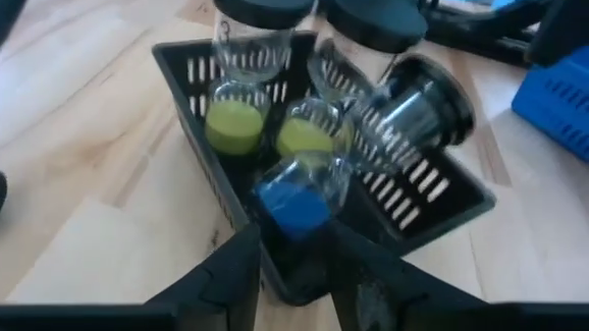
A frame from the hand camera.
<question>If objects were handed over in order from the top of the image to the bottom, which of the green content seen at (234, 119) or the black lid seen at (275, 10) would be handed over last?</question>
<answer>the green content</answer>
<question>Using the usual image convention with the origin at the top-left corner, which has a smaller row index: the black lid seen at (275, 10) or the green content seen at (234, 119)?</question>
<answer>the black lid</answer>
